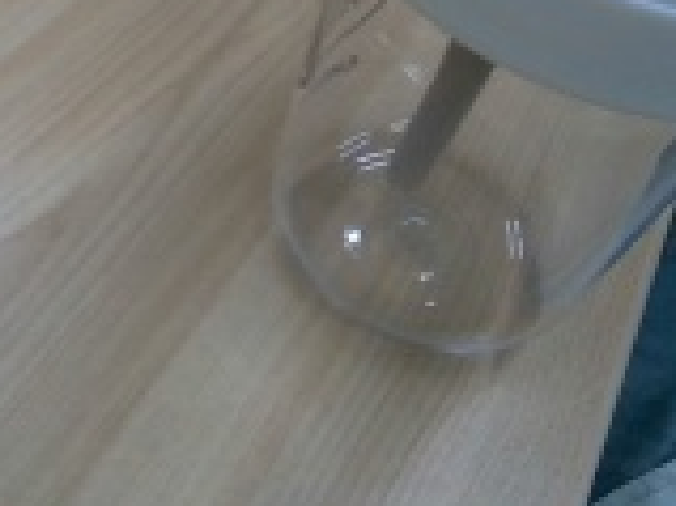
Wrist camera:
[INFO] point (159, 61) distance from viewpoint: 0.23 m.
[INFO] larger camera distance point (14, 321) or point (610, 142): Point (14, 321).
[INFO] point (652, 121) range from camera: 0.13 m.
